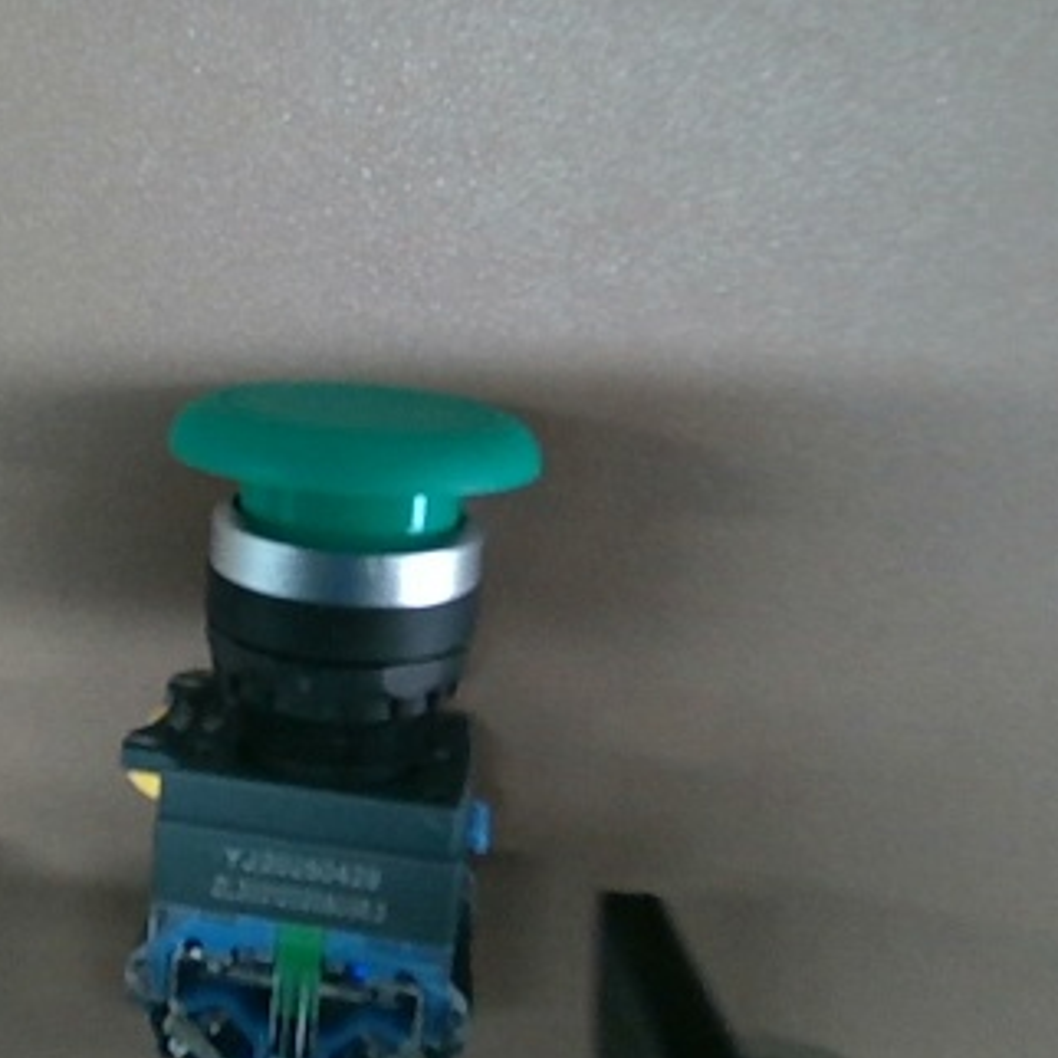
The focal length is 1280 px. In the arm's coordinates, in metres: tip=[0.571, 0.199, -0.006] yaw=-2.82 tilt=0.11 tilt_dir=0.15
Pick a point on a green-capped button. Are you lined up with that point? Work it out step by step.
Green-capped button: at (333, 464)
Spot straight below the gripper: (269, 934)
Offset right in the image ≈ 0.013 m
Offset up in the image ≈ 0.063 m
Image right, in the arm's axes = (cos(yaw), sin(yaw)) = (cos(-2.82), sin(-2.82)) = (-0.949, -0.316)
Image up, in the arm's axes = (-sin(yaw), cos(yaw)) = (0.316, -0.949)
Move = offset right × image right + offset up × image up = 0.013 × (-0.949, -0.316) + 0.063 × (0.316, -0.949) = (0.008, -0.064) m
Goal = tip + move = (0.571, 0.199) + (0.008, -0.064) = (0.579, 0.135) m
Distance to move = √(0.008² + (-0.064)²) = 0.064 m
Lined up (within 0.02 m)? 0.064 ≥ 0.02, so no
